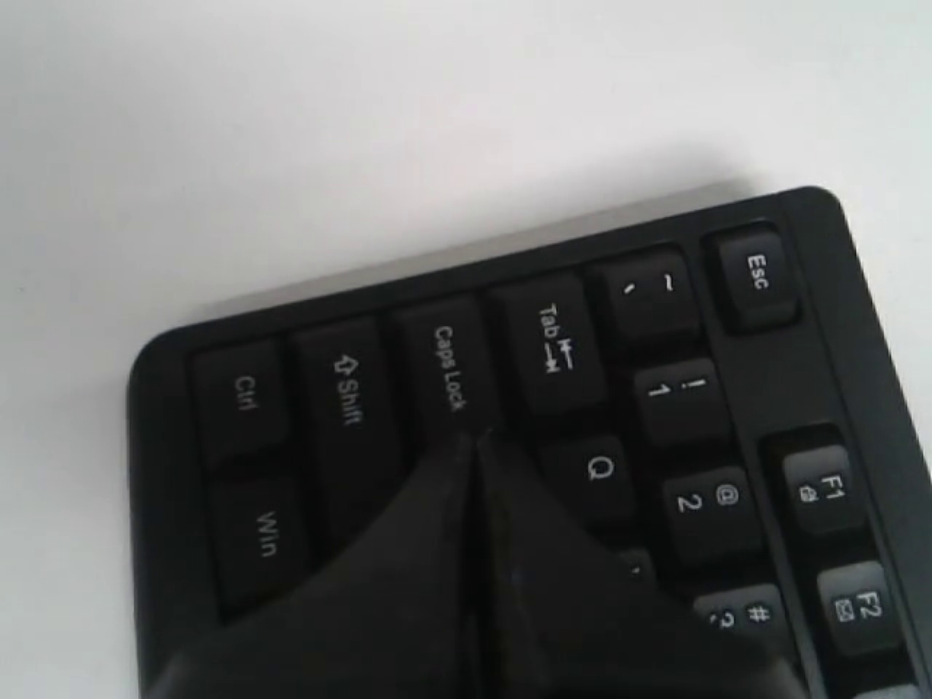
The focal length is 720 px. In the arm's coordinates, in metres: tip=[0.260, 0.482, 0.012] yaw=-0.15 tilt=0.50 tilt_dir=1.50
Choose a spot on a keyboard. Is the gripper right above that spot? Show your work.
Keyboard: pixel (688, 367)
Where the gripper would land: (475, 506)
Offset right in the image ≈ 0.037 m
Offset up in the image ≈ 0.027 m
Image right, in the arm's axes = (cos(yaw), sin(yaw)) = (cos(-0.15), sin(-0.15)) = (0.989, -0.149)
Image up, in the arm's axes = (-sin(yaw), cos(yaw)) = (0.149, 0.989)
Move = offset right × image right + offset up × image up = 0.037 × (0.989, -0.149) + 0.027 × (0.149, 0.989) = (0.041, 0.021) m
Goal = tip + move = (0.260, 0.482) + (0.041, 0.021) = (0.301, 0.503) m
Distance to move = √(0.041² + 0.021²) = 0.046 m
Lined up (within 0.02 m)? 0.046 ≥ 0.02, so no
